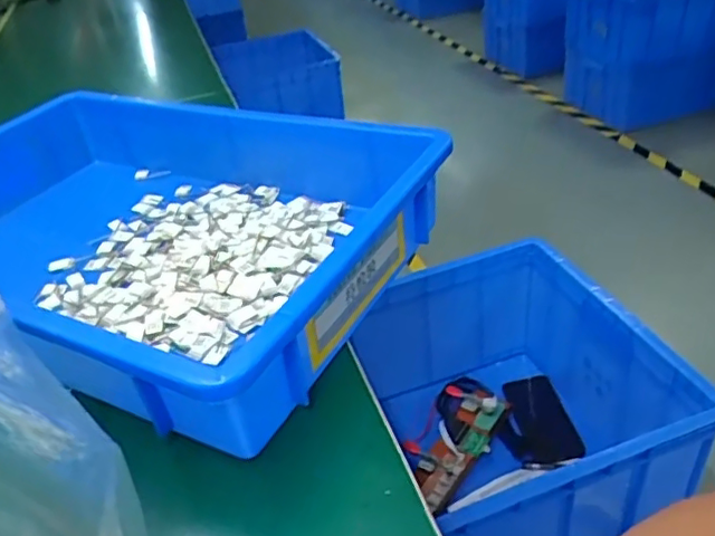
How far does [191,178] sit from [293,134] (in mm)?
132

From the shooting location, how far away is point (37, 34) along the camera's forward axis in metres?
1.69

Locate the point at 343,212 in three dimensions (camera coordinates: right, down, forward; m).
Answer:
(-0.012, -0.046, 0.537)

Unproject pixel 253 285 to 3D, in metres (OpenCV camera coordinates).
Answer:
(-0.075, 0.012, 0.458)

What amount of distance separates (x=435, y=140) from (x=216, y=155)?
23.2cm

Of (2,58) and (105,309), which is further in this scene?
(2,58)

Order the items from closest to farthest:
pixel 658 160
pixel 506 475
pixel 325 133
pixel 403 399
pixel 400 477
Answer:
1. pixel 400 477
2. pixel 325 133
3. pixel 506 475
4. pixel 403 399
5. pixel 658 160

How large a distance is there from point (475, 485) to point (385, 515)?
0.63 m

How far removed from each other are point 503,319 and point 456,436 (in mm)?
215

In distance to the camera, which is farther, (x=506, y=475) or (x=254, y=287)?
(x=506, y=475)

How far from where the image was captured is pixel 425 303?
982 millimetres

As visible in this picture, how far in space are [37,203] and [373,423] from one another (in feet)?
1.40

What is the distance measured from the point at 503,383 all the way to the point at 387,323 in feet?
0.80

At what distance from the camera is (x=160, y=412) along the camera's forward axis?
351mm

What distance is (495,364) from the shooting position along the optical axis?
3.562ft

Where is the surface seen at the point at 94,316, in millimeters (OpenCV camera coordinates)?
(-188, 35, 457)

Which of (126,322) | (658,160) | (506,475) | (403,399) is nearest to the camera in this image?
(126,322)

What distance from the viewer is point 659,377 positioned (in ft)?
2.63

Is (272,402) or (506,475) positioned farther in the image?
(506,475)

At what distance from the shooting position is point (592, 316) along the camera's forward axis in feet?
3.02

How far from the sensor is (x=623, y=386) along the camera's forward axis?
86.2 centimetres

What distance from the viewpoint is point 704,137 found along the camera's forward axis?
2562mm

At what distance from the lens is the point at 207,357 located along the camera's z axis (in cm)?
41.6
